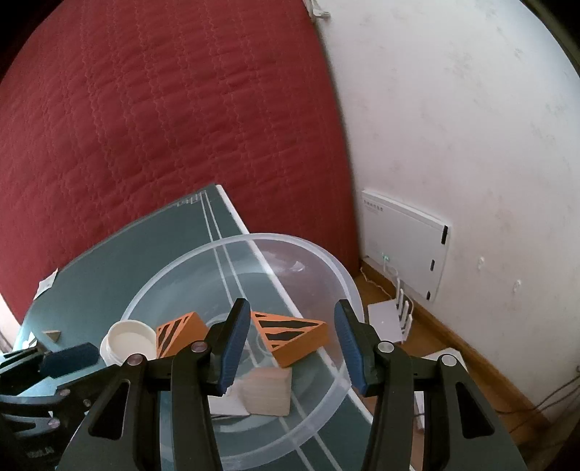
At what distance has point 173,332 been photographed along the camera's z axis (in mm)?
150

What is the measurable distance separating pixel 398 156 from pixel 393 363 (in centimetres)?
69.1

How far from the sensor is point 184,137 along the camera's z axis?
533 mm

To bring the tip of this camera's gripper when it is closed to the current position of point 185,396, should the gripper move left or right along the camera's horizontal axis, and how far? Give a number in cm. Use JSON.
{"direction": "left", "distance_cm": 3.2}

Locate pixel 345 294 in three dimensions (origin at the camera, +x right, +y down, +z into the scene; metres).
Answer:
(0.038, 0.033, 0.149)

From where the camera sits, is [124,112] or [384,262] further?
[384,262]

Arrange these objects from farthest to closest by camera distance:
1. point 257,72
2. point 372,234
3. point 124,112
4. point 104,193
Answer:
point 372,234 → point 257,72 → point 104,193 → point 124,112

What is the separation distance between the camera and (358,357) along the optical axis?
0.072 metres

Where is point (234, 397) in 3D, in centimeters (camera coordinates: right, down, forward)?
(-3.7, 10.0, 11.9)

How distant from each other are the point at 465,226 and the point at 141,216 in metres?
0.933

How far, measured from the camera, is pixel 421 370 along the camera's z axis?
0.063 m

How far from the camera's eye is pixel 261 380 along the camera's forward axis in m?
0.121

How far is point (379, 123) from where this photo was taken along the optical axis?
0.598 meters

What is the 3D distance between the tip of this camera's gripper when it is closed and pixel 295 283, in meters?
0.080

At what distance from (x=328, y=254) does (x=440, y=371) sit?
0.439 ft

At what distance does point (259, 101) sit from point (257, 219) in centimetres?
39.0

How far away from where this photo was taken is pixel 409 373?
57 mm

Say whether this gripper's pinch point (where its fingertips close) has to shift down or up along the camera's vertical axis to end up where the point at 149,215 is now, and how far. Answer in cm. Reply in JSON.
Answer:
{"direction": "up", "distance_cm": 12.0}

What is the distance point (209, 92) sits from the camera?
0.503 meters

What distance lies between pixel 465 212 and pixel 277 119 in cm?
62.3

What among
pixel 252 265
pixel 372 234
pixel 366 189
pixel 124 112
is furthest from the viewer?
pixel 372 234

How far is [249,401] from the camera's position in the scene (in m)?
0.116

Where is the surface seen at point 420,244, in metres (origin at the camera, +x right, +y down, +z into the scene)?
(0.430, -0.005, 0.654)

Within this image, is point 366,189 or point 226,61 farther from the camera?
point 366,189

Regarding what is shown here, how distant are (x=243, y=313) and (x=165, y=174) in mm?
608

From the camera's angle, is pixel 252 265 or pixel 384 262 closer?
pixel 252 265

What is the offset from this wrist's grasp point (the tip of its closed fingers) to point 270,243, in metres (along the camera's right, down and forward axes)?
(-0.022, -0.039, 0.098)
